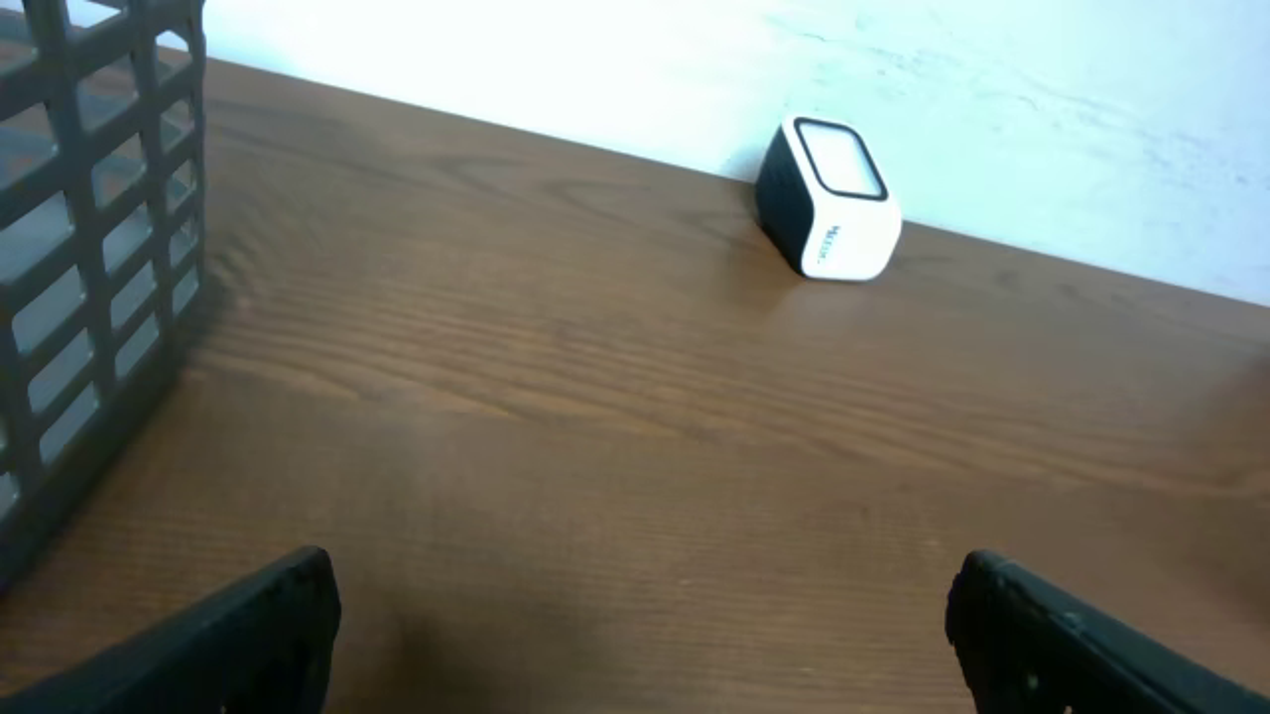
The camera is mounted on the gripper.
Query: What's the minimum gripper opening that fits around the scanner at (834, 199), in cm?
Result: around 11.1 centimeters
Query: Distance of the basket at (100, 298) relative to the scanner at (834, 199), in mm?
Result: around 425 millimeters
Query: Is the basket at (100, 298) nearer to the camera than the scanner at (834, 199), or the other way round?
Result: the basket
